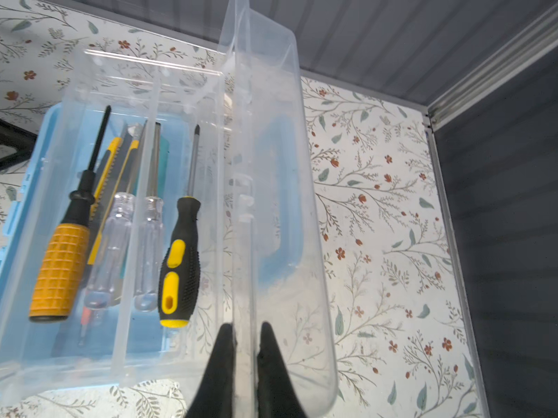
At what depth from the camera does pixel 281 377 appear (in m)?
0.068

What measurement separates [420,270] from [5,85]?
68.3 centimetres

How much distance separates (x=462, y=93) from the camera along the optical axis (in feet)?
1.779

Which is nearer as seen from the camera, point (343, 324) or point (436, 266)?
point (343, 324)

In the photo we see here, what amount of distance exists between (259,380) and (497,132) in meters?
0.604

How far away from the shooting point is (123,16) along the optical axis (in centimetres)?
39.3

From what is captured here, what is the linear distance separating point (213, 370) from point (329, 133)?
0.435m

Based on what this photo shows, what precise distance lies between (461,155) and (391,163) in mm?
180

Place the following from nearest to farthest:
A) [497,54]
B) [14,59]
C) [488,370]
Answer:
[14,59]
[488,370]
[497,54]

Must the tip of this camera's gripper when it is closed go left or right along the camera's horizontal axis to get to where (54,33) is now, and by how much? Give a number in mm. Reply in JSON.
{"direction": "left", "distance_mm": 349}

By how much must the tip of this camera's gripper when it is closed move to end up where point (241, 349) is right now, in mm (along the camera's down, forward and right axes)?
(-3, -14, 1)

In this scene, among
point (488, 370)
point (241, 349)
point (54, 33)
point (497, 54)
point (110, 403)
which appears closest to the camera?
point (241, 349)

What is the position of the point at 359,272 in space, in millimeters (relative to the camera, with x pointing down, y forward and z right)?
(91, 382, 118)

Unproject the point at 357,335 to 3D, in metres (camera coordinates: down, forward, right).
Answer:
(0.165, 0.350, 0.106)

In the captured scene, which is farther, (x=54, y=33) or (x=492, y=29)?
(x=492, y=29)

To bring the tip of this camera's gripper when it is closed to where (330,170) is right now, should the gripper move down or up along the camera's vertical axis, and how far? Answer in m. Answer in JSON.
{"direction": "up", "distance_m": 0.112}

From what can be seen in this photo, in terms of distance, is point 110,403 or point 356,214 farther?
point 356,214

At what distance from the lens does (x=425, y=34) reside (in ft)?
1.471

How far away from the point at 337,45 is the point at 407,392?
1.783 feet

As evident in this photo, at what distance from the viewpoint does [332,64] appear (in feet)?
1.648

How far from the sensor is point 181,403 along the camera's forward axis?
0.253 meters

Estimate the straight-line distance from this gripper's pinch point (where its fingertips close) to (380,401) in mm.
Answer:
335

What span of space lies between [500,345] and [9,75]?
84.7 centimetres

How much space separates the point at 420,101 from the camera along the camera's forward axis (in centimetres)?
58.5

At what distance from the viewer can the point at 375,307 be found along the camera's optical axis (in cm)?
37.3

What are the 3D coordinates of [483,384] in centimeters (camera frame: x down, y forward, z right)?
(26.6, 44.0, 32.7)

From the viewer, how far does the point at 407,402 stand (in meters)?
0.346
